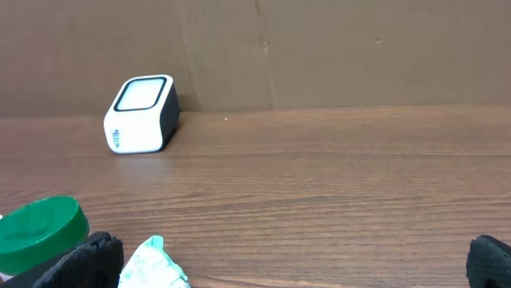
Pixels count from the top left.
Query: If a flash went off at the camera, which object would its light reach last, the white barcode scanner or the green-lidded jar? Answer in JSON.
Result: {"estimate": "the white barcode scanner"}
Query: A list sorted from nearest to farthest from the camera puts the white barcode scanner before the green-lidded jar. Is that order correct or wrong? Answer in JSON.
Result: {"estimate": "wrong"}
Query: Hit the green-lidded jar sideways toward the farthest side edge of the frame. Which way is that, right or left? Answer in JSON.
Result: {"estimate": "right"}
